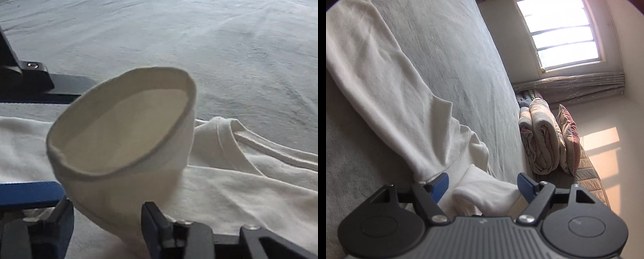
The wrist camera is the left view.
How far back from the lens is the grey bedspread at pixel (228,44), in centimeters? Maybe 52.0 centimeters.
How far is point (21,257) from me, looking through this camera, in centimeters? Close to 6.6 centimeters.
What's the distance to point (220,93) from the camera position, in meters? Looks like 0.363 meters.
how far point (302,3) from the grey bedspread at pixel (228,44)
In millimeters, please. I get 616 millimeters.
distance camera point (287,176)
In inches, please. About 9.3 inches.
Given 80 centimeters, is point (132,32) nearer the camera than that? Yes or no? Yes
